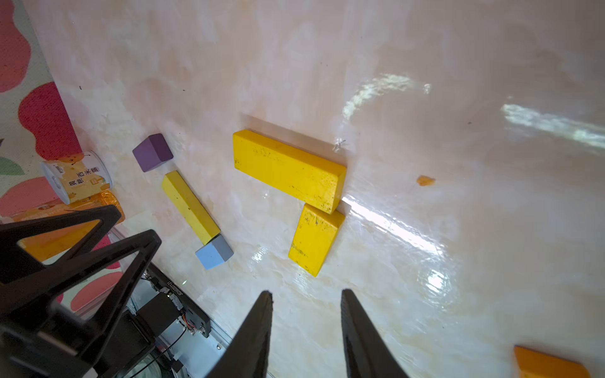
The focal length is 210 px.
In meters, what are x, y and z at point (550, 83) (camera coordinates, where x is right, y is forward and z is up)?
(0.101, 0.085, 0.038)

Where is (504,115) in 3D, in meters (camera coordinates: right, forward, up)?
(0.092, 0.095, 0.029)

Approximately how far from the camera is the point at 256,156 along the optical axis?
0.520 feet

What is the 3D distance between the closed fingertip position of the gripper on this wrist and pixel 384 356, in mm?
41

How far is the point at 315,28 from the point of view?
121 millimetres

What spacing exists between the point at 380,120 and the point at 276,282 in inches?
7.62

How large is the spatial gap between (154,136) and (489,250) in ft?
1.00

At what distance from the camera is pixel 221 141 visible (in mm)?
195

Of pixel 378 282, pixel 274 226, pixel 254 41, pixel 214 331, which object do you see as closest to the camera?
pixel 254 41

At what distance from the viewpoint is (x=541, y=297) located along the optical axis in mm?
115

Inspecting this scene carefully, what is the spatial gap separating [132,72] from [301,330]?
0.33 metres

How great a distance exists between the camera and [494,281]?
123 millimetres

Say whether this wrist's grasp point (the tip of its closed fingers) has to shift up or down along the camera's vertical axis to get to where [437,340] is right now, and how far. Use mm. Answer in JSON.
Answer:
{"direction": "down", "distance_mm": 58}

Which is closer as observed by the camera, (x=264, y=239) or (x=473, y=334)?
(x=473, y=334)

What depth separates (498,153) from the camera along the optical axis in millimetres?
101

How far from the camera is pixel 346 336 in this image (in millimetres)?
89

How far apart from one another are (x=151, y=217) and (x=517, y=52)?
44.7 cm

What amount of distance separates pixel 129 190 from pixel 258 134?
31.7 cm

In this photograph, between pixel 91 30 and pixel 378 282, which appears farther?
pixel 91 30

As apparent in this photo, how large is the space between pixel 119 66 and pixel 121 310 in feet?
0.77

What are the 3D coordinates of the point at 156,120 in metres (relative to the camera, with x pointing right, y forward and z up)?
(-0.162, 0.235, 0.067)

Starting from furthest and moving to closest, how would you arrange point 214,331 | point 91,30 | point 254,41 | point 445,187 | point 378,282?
point 214,331, point 91,30, point 378,282, point 254,41, point 445,187

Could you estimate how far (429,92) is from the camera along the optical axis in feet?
0.35

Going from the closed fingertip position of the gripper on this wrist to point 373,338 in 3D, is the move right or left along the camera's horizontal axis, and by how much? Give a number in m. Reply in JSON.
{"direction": "right", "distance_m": 0.022}

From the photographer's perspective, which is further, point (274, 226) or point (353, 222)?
point (274, 226)

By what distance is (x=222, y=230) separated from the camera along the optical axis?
254 mm

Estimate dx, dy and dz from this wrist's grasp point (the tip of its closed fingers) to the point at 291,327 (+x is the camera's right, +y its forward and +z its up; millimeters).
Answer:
(-13, 163, -112)
